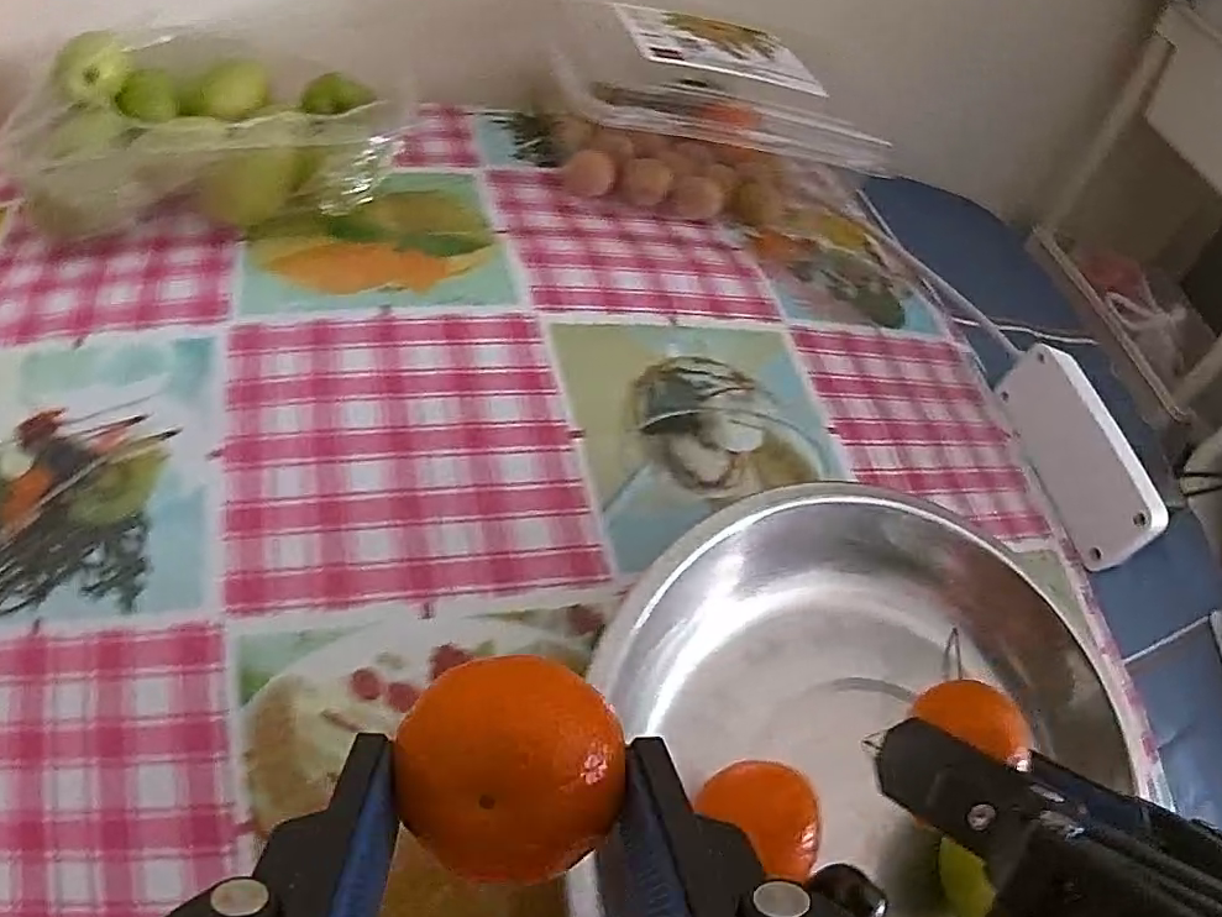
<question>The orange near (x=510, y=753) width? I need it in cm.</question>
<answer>About 3.3 cm.</answer>
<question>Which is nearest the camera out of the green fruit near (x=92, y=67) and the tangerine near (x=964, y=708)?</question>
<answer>The tangerine, I think.</answer>
